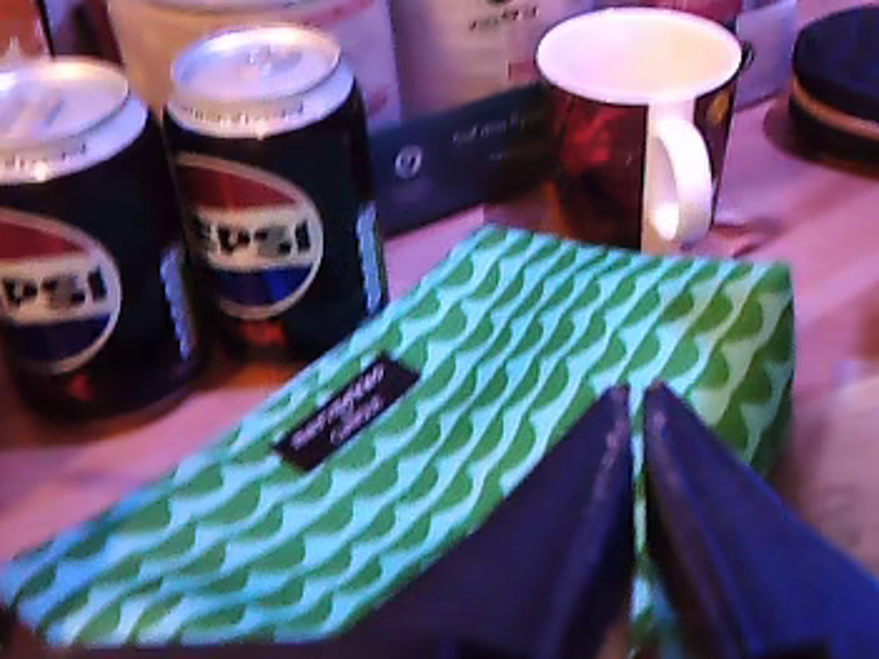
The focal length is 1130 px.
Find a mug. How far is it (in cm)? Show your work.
Location: (639, 78)
Endpoints: (553, 114), (723, 140)
Apparent span = √((723 − 553)² + (140 − 114)²) = 172 px
True span ≈ 6.9 cm
Depth = focal length × true span / apparent span = 1130 × 6.9 / 172 = 45.3 cm
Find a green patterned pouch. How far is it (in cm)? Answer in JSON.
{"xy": [284, 529], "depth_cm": 33.3}
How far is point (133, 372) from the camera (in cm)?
38.2
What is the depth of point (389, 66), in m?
0.469
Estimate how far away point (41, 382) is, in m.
0.375
